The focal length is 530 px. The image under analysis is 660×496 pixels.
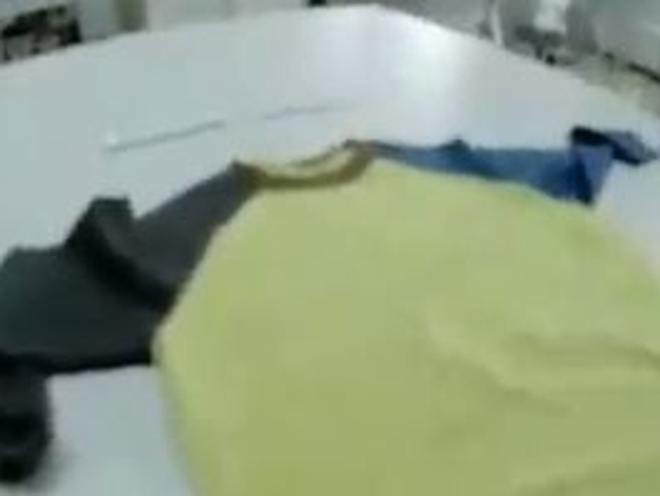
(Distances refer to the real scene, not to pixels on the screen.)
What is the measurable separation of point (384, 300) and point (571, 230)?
177 mm

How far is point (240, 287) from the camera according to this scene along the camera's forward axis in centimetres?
32.9

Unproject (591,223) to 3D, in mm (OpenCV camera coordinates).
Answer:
(211, -24, 393)

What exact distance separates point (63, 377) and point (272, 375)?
0.402 ft

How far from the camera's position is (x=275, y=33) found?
908mm

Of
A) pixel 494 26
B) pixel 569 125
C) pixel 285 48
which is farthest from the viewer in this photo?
pixel 494 26

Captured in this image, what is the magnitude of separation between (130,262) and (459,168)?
0.297 m

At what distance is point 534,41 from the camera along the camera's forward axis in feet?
10.406

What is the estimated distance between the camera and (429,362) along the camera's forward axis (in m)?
0.280

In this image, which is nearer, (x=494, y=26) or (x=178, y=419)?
(x=178, y=419)

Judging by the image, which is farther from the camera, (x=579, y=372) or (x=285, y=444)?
(x=579, y=372)

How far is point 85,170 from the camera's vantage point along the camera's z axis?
1.549ft

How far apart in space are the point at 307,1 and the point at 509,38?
3.686 feet

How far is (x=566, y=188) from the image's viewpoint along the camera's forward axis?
44.9cm

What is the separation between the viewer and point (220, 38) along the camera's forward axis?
89.0cm

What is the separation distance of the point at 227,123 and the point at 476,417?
419 mm

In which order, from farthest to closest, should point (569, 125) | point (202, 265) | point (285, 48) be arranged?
point (285, 48) → point (569, 125) → point (202, 265)

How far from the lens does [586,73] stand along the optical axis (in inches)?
134.23

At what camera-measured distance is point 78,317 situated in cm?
30.0

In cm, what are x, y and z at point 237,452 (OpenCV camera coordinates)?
(-4.3, 9.4, 23.1)

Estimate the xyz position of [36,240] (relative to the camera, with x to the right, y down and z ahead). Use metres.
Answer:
(-0.233, -0.010, 0.376)

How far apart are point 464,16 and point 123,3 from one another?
168.4cm

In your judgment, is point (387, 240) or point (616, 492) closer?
point (616, 492)
